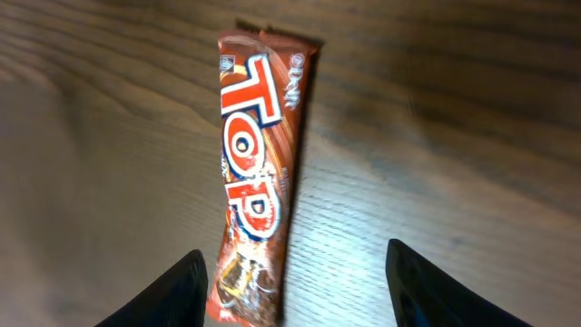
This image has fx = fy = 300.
gripper line-up move for the bar at x=251, y=182 (centimetres) = 1.8 to the left, 0.2 up
